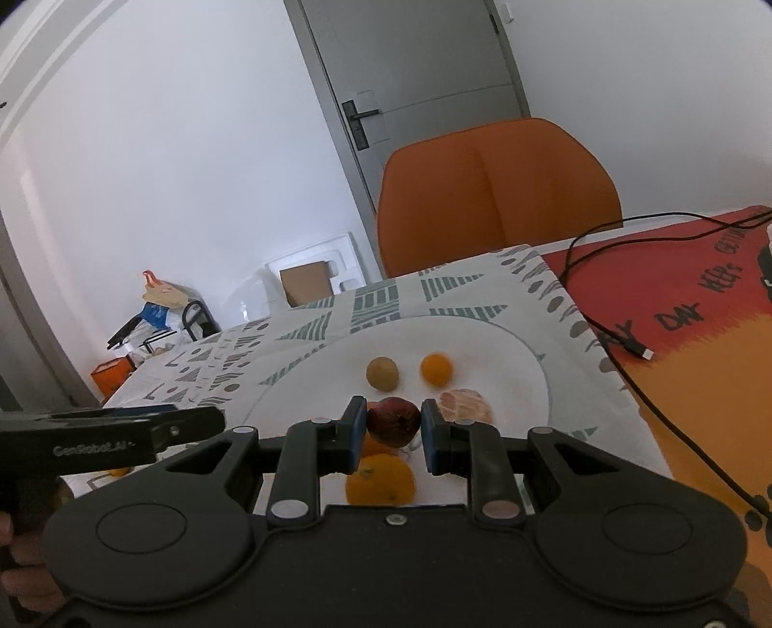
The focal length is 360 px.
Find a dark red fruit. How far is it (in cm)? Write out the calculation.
Location: (393, 421)
Endpoints: (393, 397), (393, 448)
Size in pixels = 448 - 397 = 51 px
Actual size ~ 1.9 cm
Depth = focal length * actual size / size in pixels = 360 * 1.9 / 51 = 13.4 cm
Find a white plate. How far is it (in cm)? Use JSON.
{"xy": [529, 382], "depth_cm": 20.2}
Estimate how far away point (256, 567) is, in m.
0.041
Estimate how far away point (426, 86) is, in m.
1.338
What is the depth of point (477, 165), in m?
0.666
